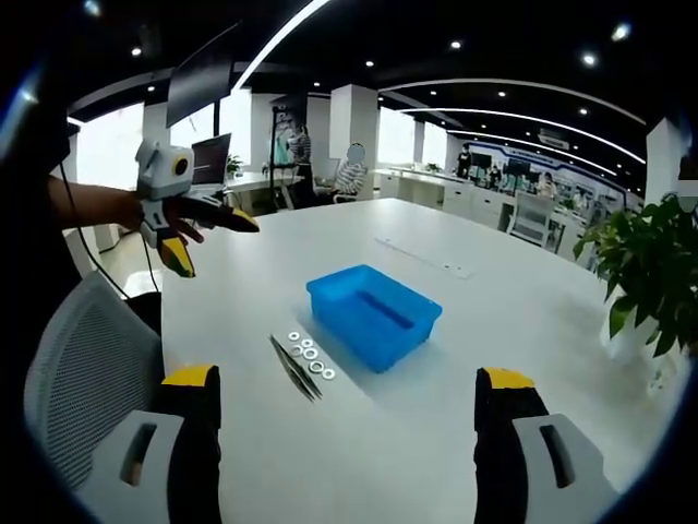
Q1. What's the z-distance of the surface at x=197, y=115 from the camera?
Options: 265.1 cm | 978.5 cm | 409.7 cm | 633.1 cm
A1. 265.1 cm

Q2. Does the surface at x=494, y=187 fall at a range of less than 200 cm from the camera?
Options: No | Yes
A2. No

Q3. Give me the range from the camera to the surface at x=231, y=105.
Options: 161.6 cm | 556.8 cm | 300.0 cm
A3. 300.0 cm

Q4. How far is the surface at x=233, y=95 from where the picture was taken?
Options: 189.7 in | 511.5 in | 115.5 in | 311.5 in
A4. 115.5 in

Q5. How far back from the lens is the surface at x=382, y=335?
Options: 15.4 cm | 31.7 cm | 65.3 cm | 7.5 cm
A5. 31.7 cm

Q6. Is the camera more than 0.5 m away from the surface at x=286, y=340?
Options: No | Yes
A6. No

